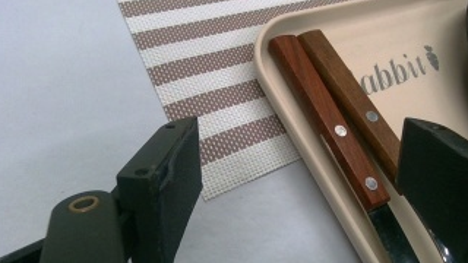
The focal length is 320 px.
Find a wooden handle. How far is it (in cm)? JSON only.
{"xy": [309, 89], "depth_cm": 15.8}
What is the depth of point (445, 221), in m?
0.081
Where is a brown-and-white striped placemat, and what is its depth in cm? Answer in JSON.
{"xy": [198, 5], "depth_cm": 18.1}
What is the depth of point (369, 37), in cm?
20.1
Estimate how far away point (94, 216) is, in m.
0.062
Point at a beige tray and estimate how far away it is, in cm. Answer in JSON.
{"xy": [380, 28], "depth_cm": 20.8}
